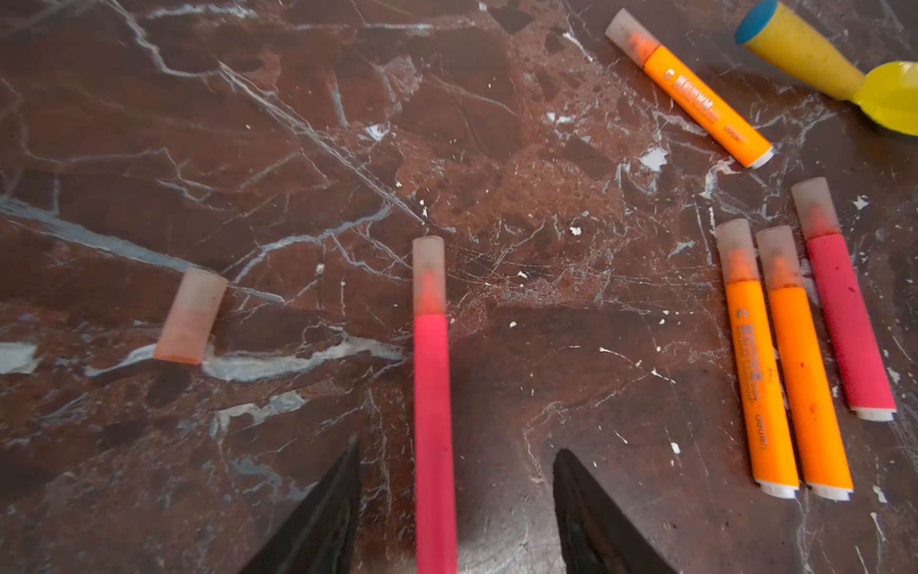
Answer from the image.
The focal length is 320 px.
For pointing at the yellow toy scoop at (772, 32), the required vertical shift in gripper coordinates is up.
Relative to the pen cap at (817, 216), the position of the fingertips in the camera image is lower.
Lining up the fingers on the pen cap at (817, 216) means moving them 23 cm to the right and 3 cm up.
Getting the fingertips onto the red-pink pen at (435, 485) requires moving 1 cm to the left, 4 cm down and 2 cm forward.
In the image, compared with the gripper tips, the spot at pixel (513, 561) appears lower.
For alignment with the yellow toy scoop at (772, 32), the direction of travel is right.
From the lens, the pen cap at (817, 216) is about 20 cm away.
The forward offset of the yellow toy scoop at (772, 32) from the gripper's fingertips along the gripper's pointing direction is 20 cm.
